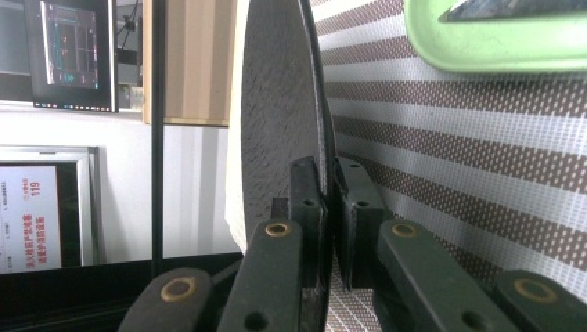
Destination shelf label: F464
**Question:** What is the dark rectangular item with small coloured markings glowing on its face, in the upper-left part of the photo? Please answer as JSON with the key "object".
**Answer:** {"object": "screen"}

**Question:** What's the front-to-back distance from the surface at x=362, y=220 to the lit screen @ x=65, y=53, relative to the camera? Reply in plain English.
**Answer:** Approximately 1357 mm.

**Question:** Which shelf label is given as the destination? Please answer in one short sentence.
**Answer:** The destination shelf label is F464.

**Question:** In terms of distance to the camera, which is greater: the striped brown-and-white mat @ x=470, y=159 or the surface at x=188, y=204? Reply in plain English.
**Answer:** The surface at x=188, y=204 is the more distant one.

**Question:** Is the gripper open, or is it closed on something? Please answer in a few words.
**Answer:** Closed on a thin black object

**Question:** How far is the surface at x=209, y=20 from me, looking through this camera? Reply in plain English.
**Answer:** Around 1344 mm.

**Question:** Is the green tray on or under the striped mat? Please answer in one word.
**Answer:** On

